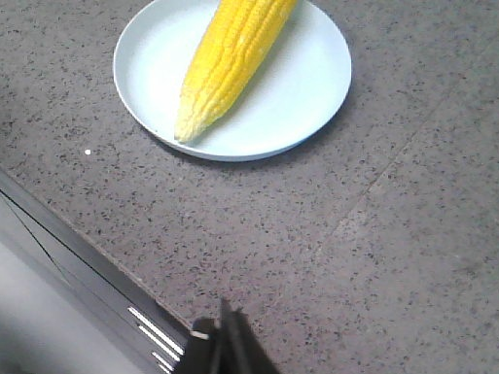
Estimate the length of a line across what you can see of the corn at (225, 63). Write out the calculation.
Real span ~ 4.4 cm
Endpoints: (197, 48), (250, 77)
Span in the image = sqrt((250 - 197)**2 + (77 - 48)**2) = 60 px
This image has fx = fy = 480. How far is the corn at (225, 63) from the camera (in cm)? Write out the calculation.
Distance = focal length * real span / span in the image = 480 * 4.4 / 60 = 35.2 cm
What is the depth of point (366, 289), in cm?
30.9
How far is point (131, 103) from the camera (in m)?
0.36
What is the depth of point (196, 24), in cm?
41.7
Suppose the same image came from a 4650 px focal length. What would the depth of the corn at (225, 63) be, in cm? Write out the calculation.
Distance = focal length * real span / span in the image = 4650 * 4.4 / 60 = 341.0 cm
